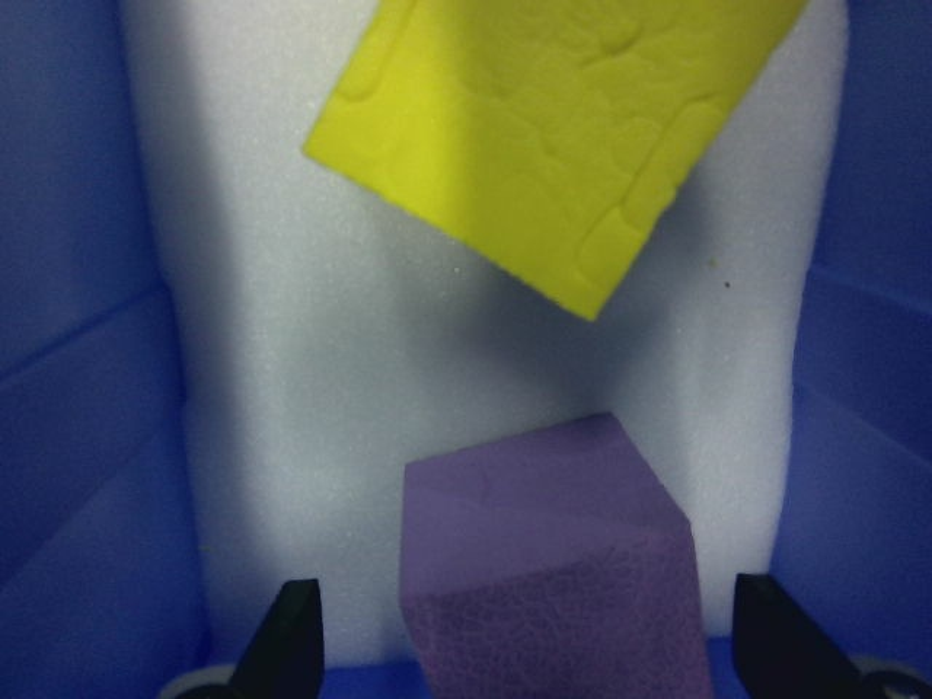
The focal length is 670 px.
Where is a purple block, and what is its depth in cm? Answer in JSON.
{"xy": [551, 581], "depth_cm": 13.4}
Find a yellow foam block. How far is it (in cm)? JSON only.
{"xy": [539, 127], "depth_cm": 10.6}
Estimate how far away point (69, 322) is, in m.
0.130
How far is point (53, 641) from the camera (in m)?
0.123
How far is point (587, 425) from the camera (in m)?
0.185
